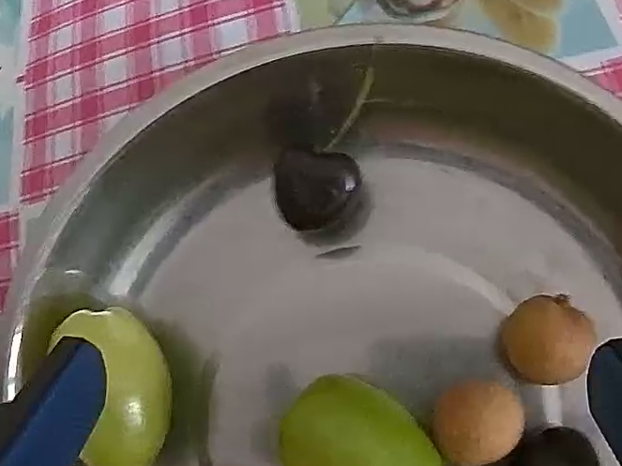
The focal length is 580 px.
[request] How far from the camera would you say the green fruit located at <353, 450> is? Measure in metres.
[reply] about 0.130 m
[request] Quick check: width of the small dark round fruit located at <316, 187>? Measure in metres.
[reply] about 0.025 m
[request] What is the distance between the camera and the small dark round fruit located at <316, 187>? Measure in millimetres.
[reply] about 170 mm
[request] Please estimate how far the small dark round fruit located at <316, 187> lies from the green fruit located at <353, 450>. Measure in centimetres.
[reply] about 7.6 cm
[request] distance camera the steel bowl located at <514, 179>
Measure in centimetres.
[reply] about 17.5 cm
